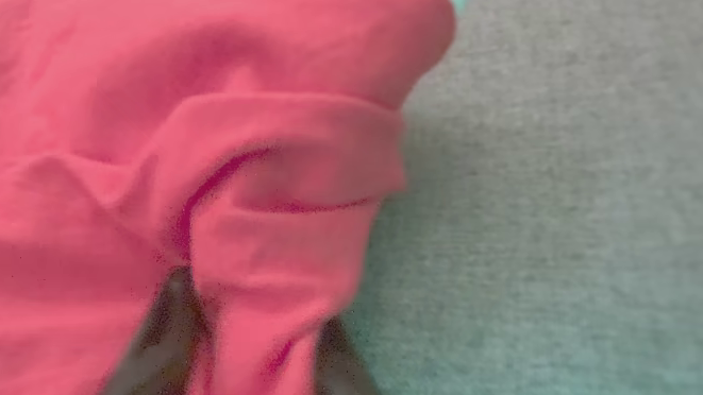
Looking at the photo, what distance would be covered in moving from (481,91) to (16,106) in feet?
0.333

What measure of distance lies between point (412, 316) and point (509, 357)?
16 millimetres

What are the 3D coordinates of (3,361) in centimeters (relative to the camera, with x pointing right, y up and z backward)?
(-5.5, -2.6, -7.3)

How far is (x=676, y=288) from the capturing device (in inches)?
3.48

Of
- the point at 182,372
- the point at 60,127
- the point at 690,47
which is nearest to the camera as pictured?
the point at 182,372

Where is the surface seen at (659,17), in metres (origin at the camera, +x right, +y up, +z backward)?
(0.062, 0.037, -0.126)

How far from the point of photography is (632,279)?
9.0 centimetres

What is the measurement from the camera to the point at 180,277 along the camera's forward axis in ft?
0.279

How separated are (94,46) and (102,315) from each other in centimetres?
5.4

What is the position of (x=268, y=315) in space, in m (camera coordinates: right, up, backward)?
(-0.012, -0.018, -0.076)

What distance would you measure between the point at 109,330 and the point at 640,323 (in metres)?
0.082

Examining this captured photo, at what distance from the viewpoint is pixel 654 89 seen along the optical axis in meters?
0.113

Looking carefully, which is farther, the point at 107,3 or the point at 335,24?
the point at 107,3

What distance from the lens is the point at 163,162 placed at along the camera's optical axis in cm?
8.1

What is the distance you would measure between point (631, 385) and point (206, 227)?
0.065 metres

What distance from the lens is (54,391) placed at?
71mm

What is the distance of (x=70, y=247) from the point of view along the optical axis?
3.34 inches

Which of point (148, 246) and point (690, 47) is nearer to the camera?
point (148, 246)

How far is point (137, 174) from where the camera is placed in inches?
3.26

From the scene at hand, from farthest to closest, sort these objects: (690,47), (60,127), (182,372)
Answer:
1. (690,47)
2. (60,127)
3. (182,372)

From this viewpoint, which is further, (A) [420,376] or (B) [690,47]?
(B) [690,47]

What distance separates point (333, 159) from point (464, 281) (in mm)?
33

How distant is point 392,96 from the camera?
86 millimetres
